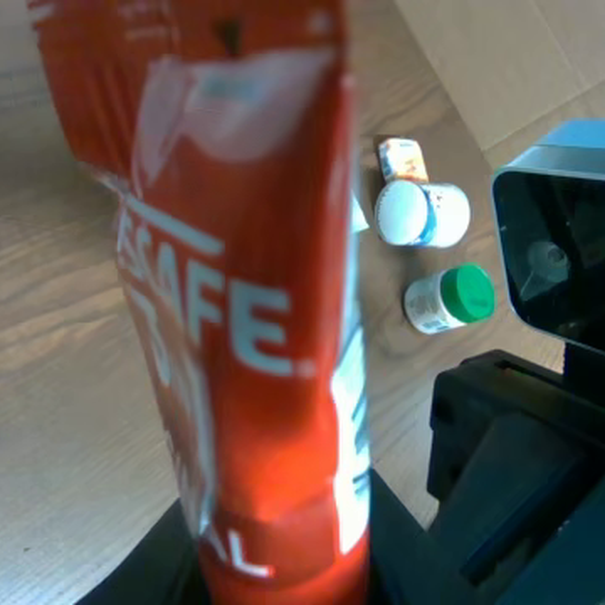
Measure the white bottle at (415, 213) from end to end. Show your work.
Physical size ≈ 11.1 cm
Opposite edges: (375, 210), (469, 218)
Size in the image = √((469 − 375)² + (218 − 210)²) = 94 px
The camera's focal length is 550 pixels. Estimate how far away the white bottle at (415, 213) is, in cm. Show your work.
Distance from the camera = focal length × physical size / size in the image = 550 × 11.1 / 94 = 64.9 cm
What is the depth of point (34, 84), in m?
0.48
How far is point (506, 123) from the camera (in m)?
0.81
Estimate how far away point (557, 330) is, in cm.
12.1
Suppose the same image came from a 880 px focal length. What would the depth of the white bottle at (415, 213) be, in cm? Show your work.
Distance from the camera = focal length × physical size / size in the image = 880 × 11.1 / 94 = 103.9 cm
